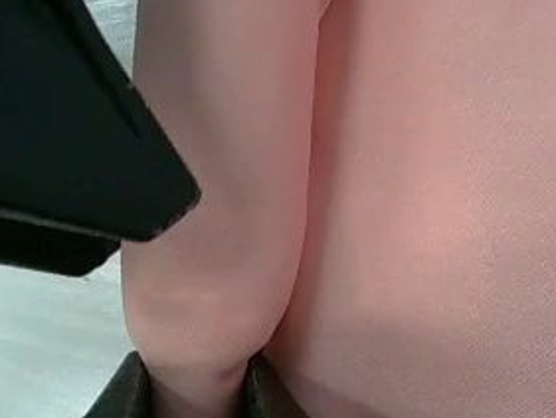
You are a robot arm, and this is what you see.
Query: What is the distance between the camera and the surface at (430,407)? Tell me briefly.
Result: Somewhere near 0.129m.
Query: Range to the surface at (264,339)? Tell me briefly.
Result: 0.141m or so.
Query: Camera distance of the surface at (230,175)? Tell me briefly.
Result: Maybe 0.136m.
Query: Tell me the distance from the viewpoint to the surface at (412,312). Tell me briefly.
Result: Maybe 0.131m.
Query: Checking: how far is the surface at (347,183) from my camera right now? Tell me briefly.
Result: 0.138m.
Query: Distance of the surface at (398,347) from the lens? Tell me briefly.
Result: 0.133m, roughly.
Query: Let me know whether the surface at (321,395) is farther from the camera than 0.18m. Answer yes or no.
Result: no
